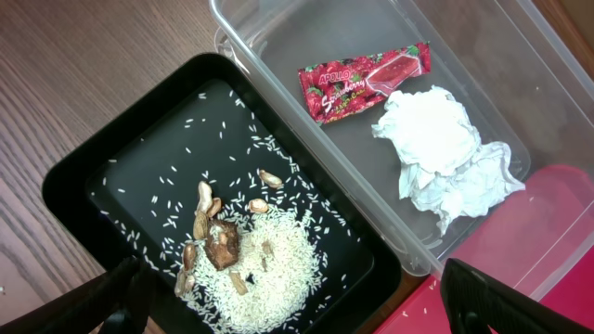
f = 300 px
Input: Need depth of the point @ (x=444, y=153) from the camera. Report lengths in cm.
Output: 28.7 cm
Input: What's the z-distance of the surface at (x=222, y=215) from the camera? Report lengths in cm.
Output: 28.8 cm
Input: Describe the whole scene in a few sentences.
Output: A black tray holding scattered white grains, several brownish pieces and a dark brown chunk sits on a wood-grain surface. Beside it is a clear plastic container with a red strawberry-themed packet and a crumpled white item inside. Part of a bright pinkish-red surface shows at the lower right, and dark gripper fingers reach in from the bottom edge.
Input: Say the depth of the red wrapper @ (x=364, y=80). Report lengths in cm.
Output: 29.5 cm
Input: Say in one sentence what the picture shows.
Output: The picture shows a black tray of scattered white grains and brown pieces next to a clear plastic container holding a red packet and a crumpled white item.
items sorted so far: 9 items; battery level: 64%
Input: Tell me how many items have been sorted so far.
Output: So far, 9 items have been sorted.
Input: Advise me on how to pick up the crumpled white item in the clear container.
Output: Pinch it gently from above and lift it straight up, since it looks soft and light.
Input: Estimate the distance between the camera and the surface at (x=91, y=261). Report lengths in cm.
Output: 27.4 cm
